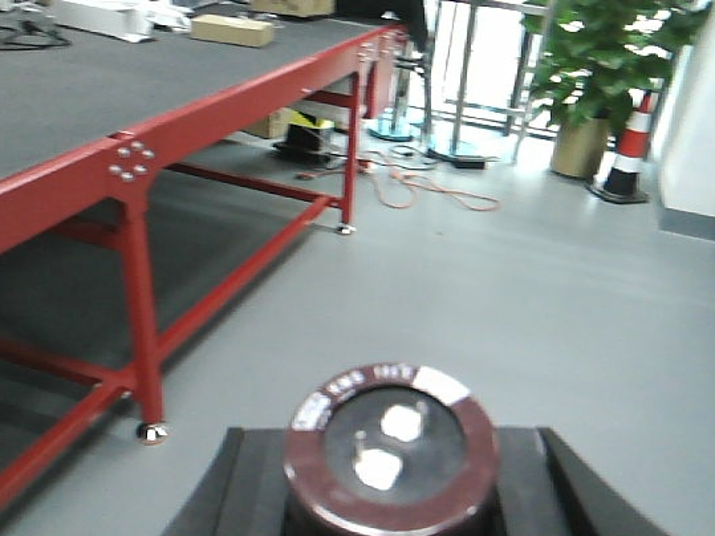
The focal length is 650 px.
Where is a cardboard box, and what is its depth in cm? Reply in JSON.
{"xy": [224, 29], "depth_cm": 188.1}
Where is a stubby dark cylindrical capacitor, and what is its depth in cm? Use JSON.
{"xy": [393, 450], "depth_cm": 9.7}
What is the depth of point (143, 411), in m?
1.585
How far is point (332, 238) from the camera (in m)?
2.784
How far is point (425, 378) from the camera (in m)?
0.108
